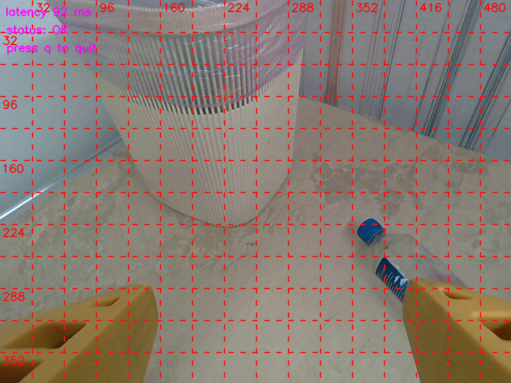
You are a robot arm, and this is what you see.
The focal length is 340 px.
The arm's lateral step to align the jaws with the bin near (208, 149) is 7.5 cm left.
